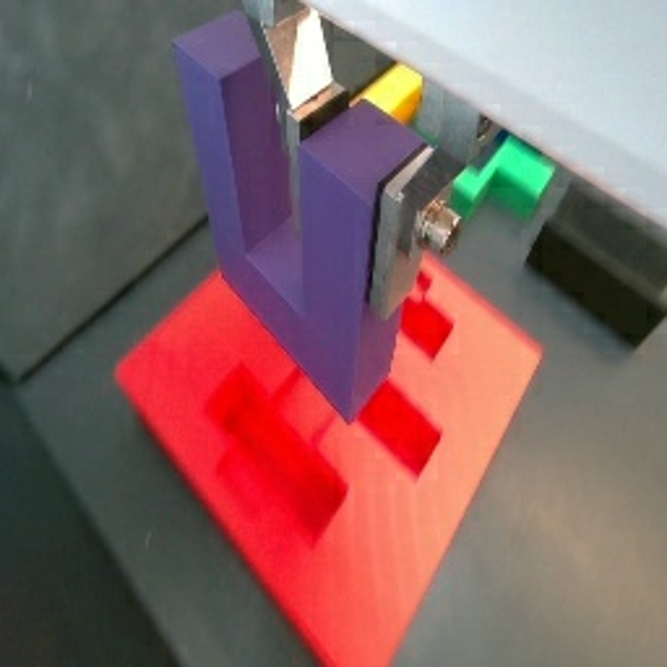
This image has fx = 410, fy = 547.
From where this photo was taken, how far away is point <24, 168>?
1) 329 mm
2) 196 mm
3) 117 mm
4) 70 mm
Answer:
1) 329 mm
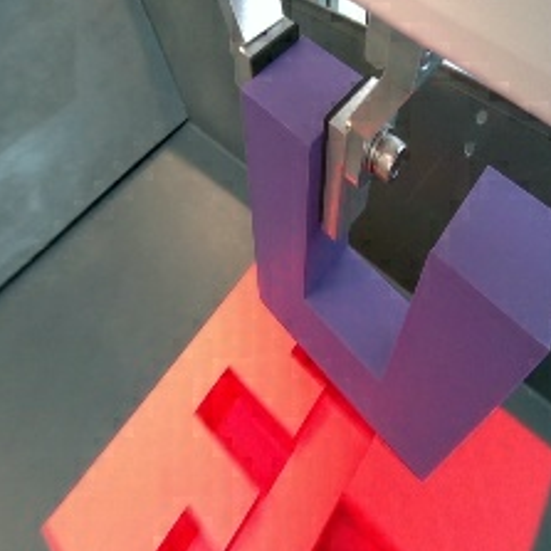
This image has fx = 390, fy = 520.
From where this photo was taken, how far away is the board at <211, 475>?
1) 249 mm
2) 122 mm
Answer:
1) 249 mm
